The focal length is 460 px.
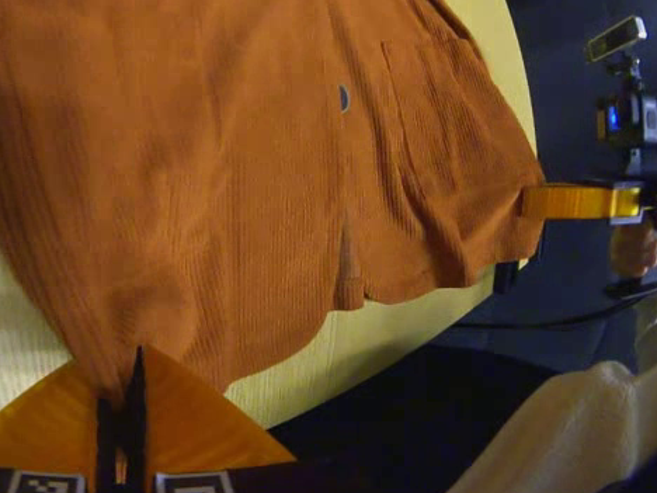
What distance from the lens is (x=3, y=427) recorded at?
76 millimetres

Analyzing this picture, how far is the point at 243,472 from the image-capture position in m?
0.078

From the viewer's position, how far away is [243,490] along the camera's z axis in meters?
0.072

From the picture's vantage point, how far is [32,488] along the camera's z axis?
0.188 ft

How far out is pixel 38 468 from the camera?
0.218 ft

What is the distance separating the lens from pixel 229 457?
0.087 meters
